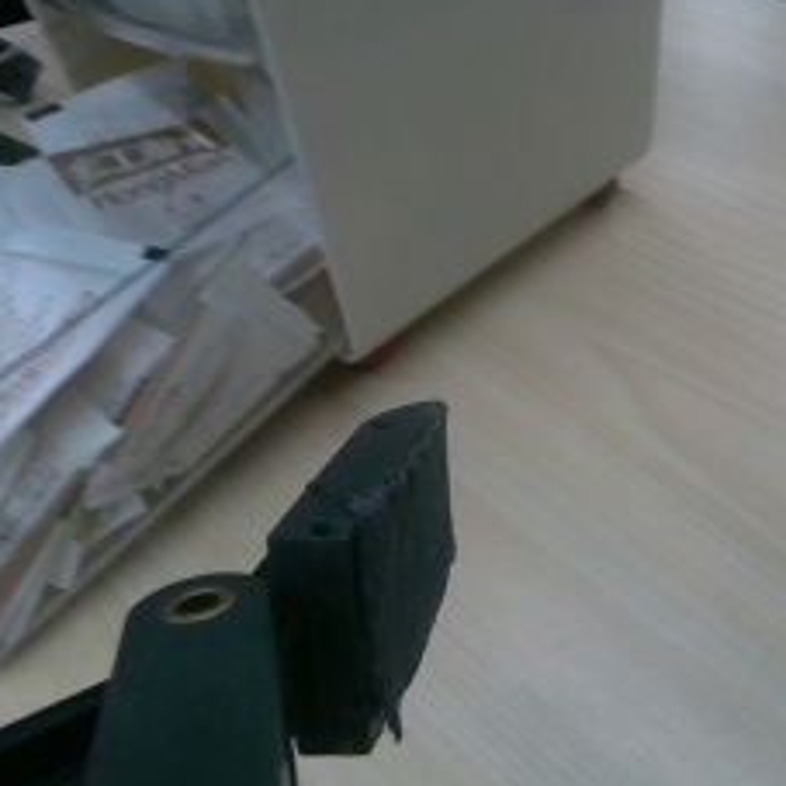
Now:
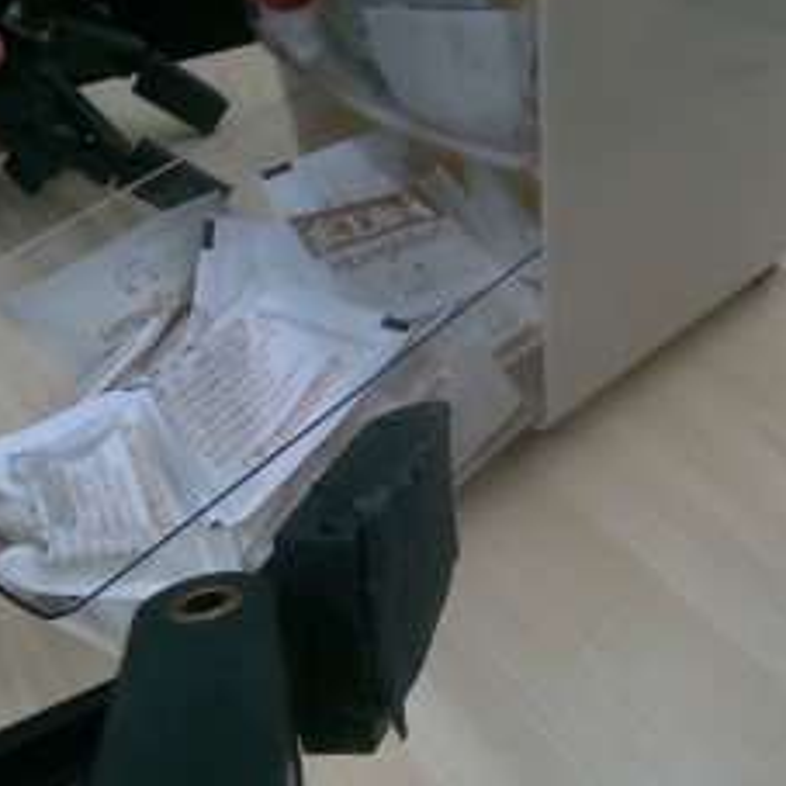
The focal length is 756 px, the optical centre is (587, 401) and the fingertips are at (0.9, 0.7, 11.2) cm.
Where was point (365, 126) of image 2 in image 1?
[142, 59]
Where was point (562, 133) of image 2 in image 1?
[284, 21]
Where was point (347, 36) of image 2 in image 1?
out of view
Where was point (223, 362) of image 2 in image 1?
out of view
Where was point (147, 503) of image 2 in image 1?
out of view
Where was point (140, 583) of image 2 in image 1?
out of view
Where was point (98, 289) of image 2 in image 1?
out of view
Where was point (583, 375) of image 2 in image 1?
[389, 300]
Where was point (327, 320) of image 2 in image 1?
[84, 256]
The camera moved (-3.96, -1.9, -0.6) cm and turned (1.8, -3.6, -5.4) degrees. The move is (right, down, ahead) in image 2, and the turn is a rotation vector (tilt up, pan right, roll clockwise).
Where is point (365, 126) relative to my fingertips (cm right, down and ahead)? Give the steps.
Same point in image 1: (142, 59)
Lens distortion: small
With the camera's turn undone = (142, 59) rotated by (-1.8, 3.6, 5.4) degrees = (240, 62)
Shift in x = 240 - 365 = -125 px
Pixels from centre = 240 - 587 = -347 px
Depth = (focal length * move right - pixels from centre * move ahead) / shift = (756 * (-3.96) - (-347) * (-0.6)) / (-125) = (-2993.76 - 208.2) / (-125) = -3201.96 / (-125) = 25.6 cm
Right of the camera = (x - centre x) * depth / focal length = (365 - 587) * 25.6 / 756 = -7.5 cm
Down from the camera = (y - centre y) * depth / focal length = (126 - 401) * 25.6 / 756 = -9.3 cm
Offset = (right, down, depth) - fingertips = (-7.5, -9.3, 25.6) - (0.9, 0.7, 11.2) = (-8.4, -10.0, 14.4) cm
Between the fingers? no
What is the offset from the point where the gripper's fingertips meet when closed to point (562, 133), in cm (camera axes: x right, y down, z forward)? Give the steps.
Same point in image 1: (284, 21)
Lens distortion: small
With the camera's turn undone = (284, 21) rotated by (-1.8, 3.6, 5.4) degrees = (376, 34)
Shift in x = 376 - 562 = -186 px
Pixels from centre = 376 - 587 = -211 px
Depth = (focal length * move right - pixels from centre * move ahead) / shift = (756 * (-3.96) - (-211) * (-0.6)) / (-186) = (-2993.76 - 126.6) / (-186) = -3120.36 / (-186) = 16.8 cm
Right of the camera = (x - centre x) * depth / focal length = (562 - 587) * 16.8 / 756 = -0.6 cm
Down from the camera = (y - centre y) * depth / focal length = (133 - 401) * 16.8 / 756 = -6.0 cm
Offset = (right, down, depth) - fingertips = (-0.6, -6.0, 16.8) - (0.9, 0.7, 11.2) = (-1.5, -6.7, 5.6) cm
Between the fingers? no
